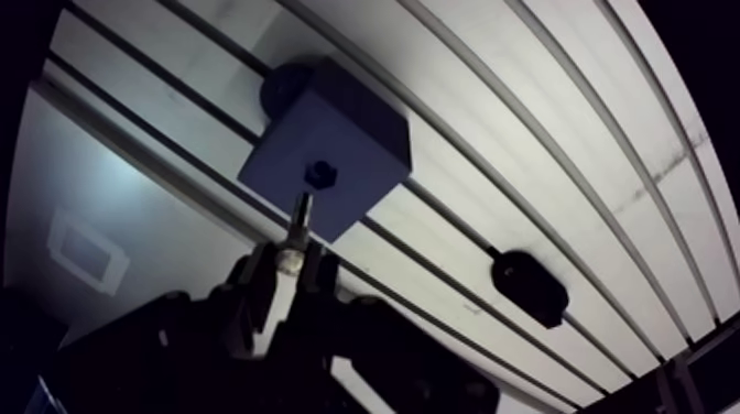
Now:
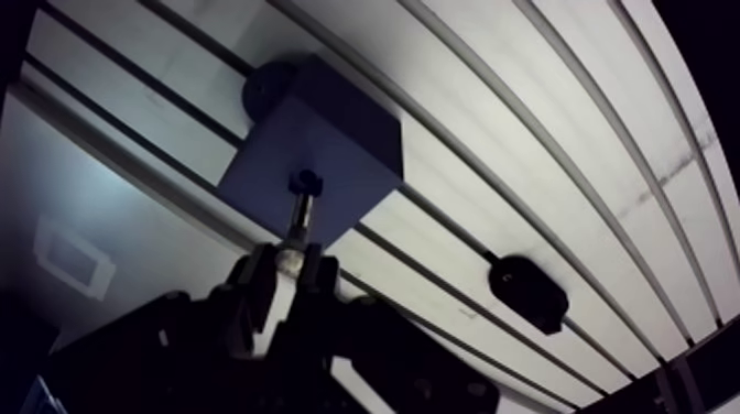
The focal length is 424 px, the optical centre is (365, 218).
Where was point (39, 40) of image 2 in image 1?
[62, 38]
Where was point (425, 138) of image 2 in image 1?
[431, 136]
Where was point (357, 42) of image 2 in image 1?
[368, 45]
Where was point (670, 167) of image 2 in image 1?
[663, 165]
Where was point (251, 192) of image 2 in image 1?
[269, 182]
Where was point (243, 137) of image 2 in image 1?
[260, 134]
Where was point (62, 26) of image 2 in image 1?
[86, 26]
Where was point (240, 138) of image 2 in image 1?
[257, 135]
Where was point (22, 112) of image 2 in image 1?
[44, 108]
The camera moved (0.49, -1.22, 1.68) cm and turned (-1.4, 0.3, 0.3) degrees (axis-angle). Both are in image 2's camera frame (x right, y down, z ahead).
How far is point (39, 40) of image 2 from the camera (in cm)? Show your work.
Same point in image 1: (62, 38)
Lens distortion: too large to triangulate
Estimated depth ≈ 23.1 cm
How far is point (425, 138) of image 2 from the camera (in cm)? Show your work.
Same point in image 1: (431, 136)
Lens distortion: small
Corrected for the turn = (431, 136) rotated by (1.4, -0.3, -0.3) degrees = (429, 125)
Shift in y = 125 - 138 = -13 px
Pixels from centre = 125 - 218 = -93 px
Depth = (focal length · move down - pixels from centre · move ahead) / shift = (424 · (-1.22) - (-93) · 1.68) / (-13) = (-517.28 - (-156.24)) / (-13) = -361.04 / (-13) = 27.8 cm
